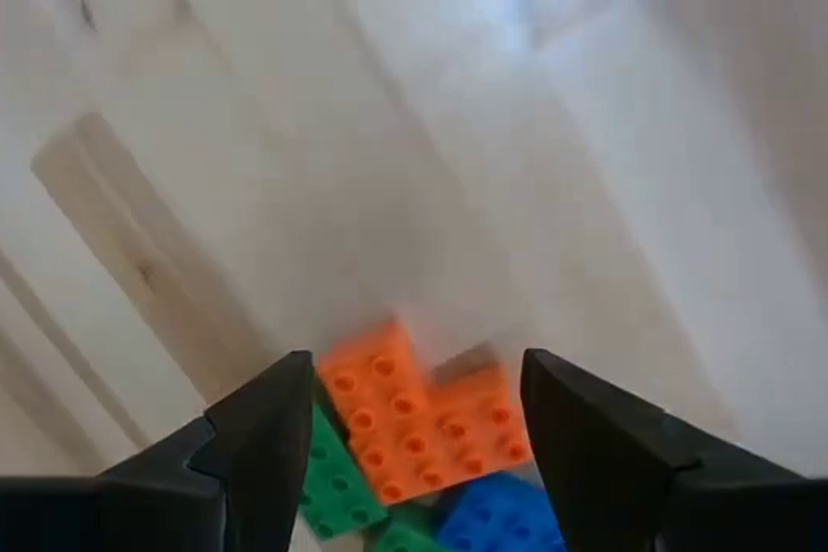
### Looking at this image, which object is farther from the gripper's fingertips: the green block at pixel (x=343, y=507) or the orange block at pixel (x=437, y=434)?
the green block

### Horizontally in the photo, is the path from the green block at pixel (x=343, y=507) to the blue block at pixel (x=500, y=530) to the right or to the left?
right

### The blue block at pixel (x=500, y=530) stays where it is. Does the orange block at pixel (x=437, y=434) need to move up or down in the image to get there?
down

